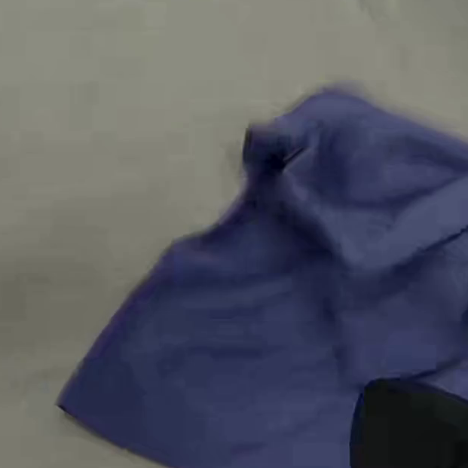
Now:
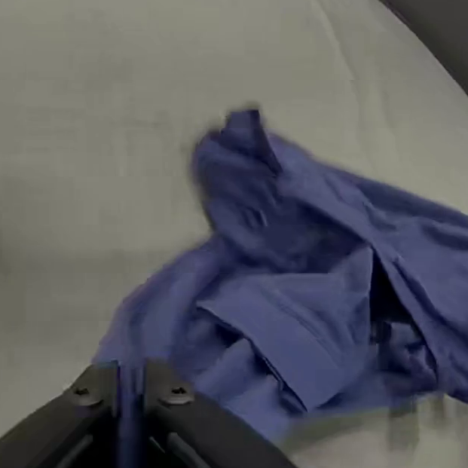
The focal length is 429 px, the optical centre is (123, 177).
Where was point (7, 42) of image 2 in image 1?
out of view
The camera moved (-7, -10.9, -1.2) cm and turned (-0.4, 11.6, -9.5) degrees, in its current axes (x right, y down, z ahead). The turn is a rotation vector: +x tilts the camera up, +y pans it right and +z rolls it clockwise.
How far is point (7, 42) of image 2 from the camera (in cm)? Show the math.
Same point in image 1: out of view, so can't triangulate
Estimated depth ≈ 43.4 cm
